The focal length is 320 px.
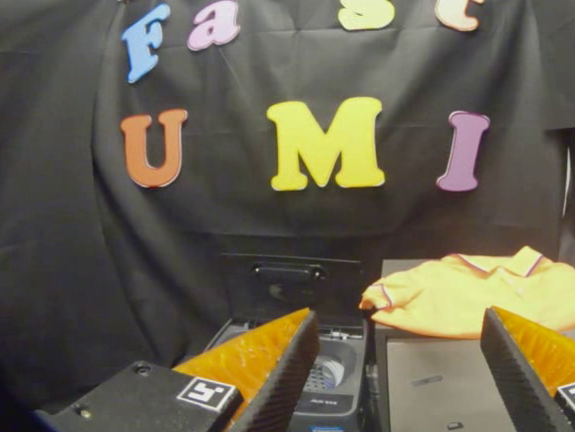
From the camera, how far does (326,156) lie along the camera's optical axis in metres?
0.971

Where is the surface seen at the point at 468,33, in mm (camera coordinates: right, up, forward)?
(560, 723, 792)

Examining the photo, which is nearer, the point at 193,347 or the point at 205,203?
the point at 205,203

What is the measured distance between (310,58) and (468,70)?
53.1cm

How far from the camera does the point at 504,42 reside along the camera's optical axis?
750mm

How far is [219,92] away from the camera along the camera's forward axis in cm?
103.3

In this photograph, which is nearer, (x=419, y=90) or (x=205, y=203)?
(x=419, y=90)

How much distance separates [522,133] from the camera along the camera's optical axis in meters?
0.781

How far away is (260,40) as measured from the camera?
94.2 centimetres

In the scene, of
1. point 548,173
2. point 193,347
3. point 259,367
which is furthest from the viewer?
point 193,347

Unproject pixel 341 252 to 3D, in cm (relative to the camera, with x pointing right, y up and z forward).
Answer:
(17.4, -14.0, 105.3)

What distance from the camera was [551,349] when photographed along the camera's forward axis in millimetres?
79

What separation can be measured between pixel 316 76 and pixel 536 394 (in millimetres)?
1036

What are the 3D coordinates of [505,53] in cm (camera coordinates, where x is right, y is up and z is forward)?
(68.8, 64.1, 76.0)

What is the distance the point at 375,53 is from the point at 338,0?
0.285 metres

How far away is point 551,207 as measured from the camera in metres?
0.733

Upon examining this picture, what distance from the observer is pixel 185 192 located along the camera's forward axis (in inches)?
45.32

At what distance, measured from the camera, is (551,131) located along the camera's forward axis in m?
0.716

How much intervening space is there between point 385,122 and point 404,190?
252 mm

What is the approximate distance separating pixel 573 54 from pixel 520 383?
1.068m

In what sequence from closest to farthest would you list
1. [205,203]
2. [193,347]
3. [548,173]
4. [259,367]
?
[259,367], [548,173], [205,203], [193,347]

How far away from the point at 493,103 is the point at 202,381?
1111 mm

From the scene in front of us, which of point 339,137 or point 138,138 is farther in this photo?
point 138,138
